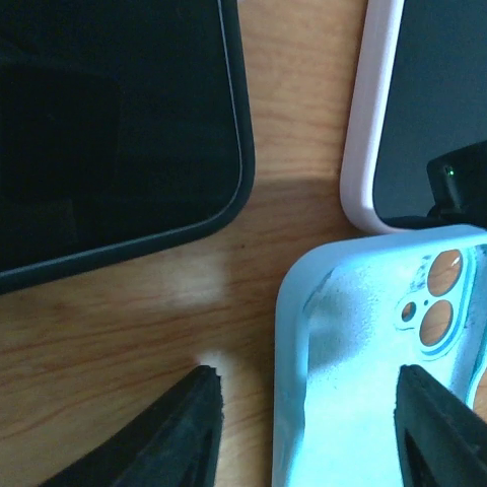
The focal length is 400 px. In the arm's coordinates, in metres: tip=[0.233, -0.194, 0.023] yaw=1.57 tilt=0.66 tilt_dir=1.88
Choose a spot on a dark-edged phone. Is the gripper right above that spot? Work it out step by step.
Dark-edged phone: pixel (103, 132)
Where the gripper would land: (300, 383)
Gap right in the image ≈ -0.036 m
Gap up in the image ≈ 0.060 m
Image right, in the arm's axes = (cos(yaw), sin(yaw)) = (cos(1.57), sin(1.57)) = (0.001, 1.000)
Image up, in the arm's axes = (-sin(yaw), cos(yaw)) = (-1.000, 0.001)
Move = gap right · image right + gap up · image up = -0.036 · (0.001, 1.000) + 0.060 · (-1.000, 0.001) = (-0.060, -0.036) m
Target = tip + move = (0.233, -0.194) + (-0.060, -0.036) = (0.173, -0.230) m
Distance to move = √((-0.060)² + (-0.036)²) = 0.070 m
Lined up (within 0.02 m)? 0.070 ≥ 0.02, so no
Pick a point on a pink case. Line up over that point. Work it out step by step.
Pink case: pixel (458, 101)
Where the gripper would land: (300, 383)
Gap right in the image ≈ 0.055 m
Gap up in the image ≈ 0.069 m
Image right, in the arm's axes = (cos(yaw), sin(yaw)) = (cos(1.57), sin(1.57)) = (0.001, 1.000)
Image up, in the arm's axes = (-sin(yaw), cos(yaw)) = (-1.000, 0.001)
Move = gap right · image right + gap up · image up = 0.055 · (0.001, 1.000) + 0.069 · (-1.000, 0.001) = (-0.069, 0.055) m
Target = tip + move = (0.233, -0.194) + (-0.069, 0.055) = (0.164, -0.139) m
Distance to move = √((-0.069)² + 0.055²) = 0.088 m
Lined up to begin with (within 0.02 m)? 0.088 ≥ 0.02, so no
